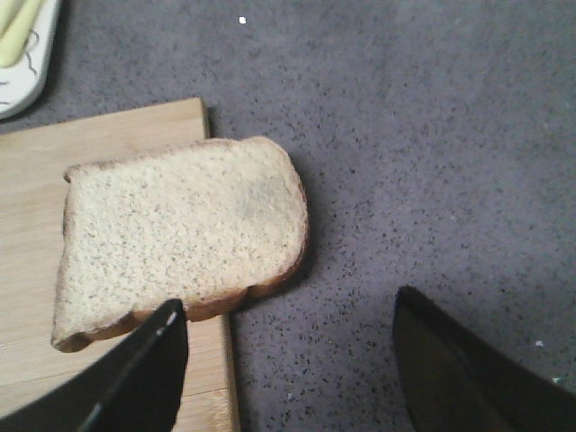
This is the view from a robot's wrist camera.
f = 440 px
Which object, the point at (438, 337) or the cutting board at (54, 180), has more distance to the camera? the cutting board at (54, 180)
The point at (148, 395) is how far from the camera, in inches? 3.4 in
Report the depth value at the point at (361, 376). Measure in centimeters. 23.3 cm
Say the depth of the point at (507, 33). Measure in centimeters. 34.2 cm
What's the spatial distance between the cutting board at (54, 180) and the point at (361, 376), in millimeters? 231 mm
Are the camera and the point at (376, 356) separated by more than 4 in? yes
